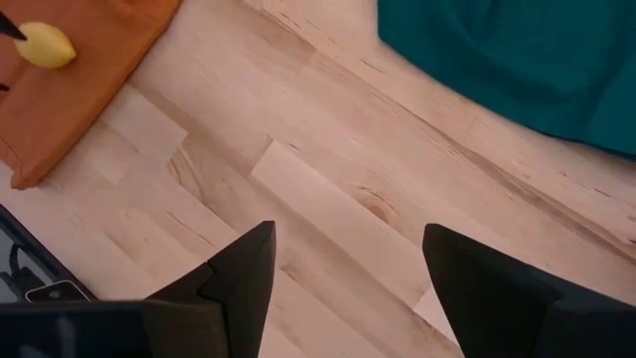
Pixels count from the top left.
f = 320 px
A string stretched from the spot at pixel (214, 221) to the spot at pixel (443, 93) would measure 24 centimeters.
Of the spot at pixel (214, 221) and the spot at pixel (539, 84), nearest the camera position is the spot at pixel (539, 84).
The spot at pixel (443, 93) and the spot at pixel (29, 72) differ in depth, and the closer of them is the spot at pixel (443, 93).
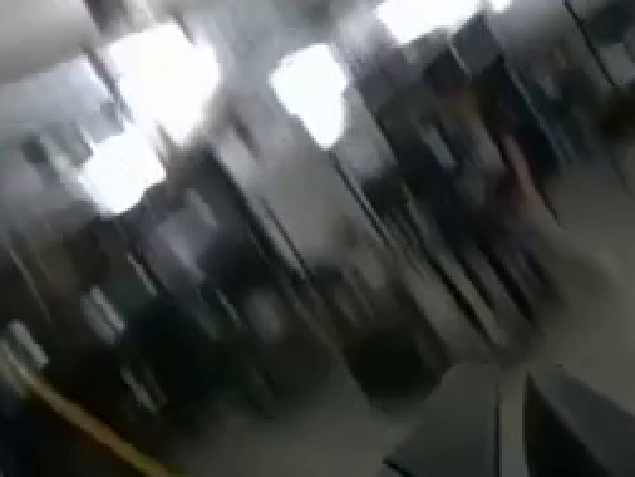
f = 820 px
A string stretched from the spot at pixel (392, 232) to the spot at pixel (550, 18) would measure 113 centimeters.
